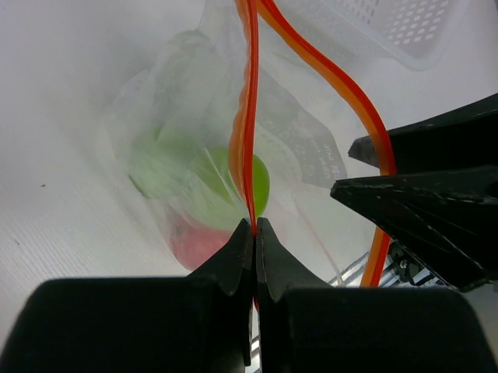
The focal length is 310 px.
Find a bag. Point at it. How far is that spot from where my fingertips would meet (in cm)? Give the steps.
Where the fingertips would meet: pixel (254, 226), depth ≈ 14.9 cm
Bag: pixel (210, 161), depth ≈ 36.0 cm
Ahead = object depth - fingertip depth = 36.0 - 14.9 = 21.1 cm
Right of the fingertips ≈ -5.1 cm
Down from the fingertips ≈ -5.0 cm
Distance = √(ahead² + right² + down²) = √(21.1² + (-5.1)² + (-5.0)²) = 22.3 cm
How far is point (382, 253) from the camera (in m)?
0.175
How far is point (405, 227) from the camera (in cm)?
15.3
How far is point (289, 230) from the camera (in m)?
0.419
